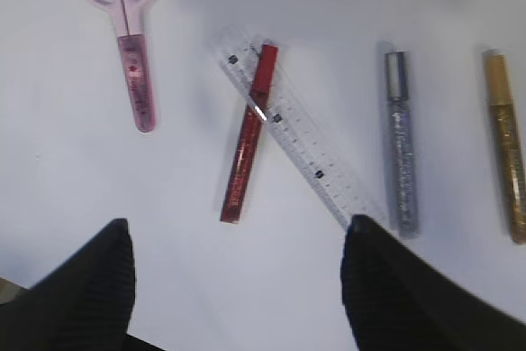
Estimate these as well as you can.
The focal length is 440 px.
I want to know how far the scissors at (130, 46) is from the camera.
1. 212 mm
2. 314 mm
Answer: 2
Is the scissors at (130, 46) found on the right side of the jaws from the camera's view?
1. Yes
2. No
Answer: 2
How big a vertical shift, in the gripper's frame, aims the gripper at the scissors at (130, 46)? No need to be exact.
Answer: Up by 1 mm.
